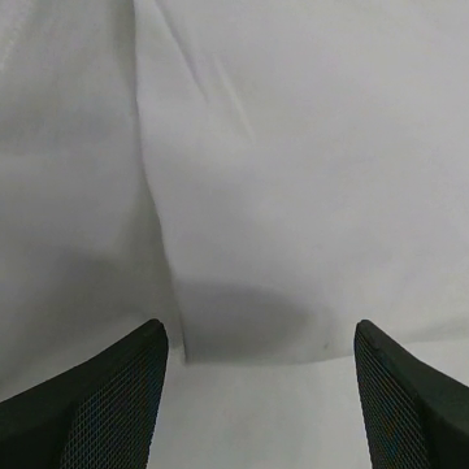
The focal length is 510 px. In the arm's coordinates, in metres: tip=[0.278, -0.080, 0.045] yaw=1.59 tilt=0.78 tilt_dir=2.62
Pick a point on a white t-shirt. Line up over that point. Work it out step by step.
White t-shirt: at (367, 133)
Going straight down, the gripper lands at: (220, 305)
Gap right in the picture ≈ 0.057 m
Gap up in the picture ≈ 0.058 m
Picture right, in the arm's axes = (cos(yaw), sin(yaw)) = (cos(1.59), sin(1.59)) = (-0.019, 1.000)
Picture up, in the arm's axes = (-sin(yaw), cos(yaw)) = (-1.000, -0.019)
Move = gap right × picture right + gap up × picture up = 0.057 × (-0.019, 1.000) + 0.058 × (-1.000, -0.019) = (-0.059, 0.056) m
New position = tip + move = (0.278, -0.080) + (-0.059, 0.056) = (0.219, -0.024) m
Distance to move = √((-0.059)² + 0.056²) = 0.081 m
Lined up before the move (within 0.02 m)? 0.081 ≥ 0.02, so no
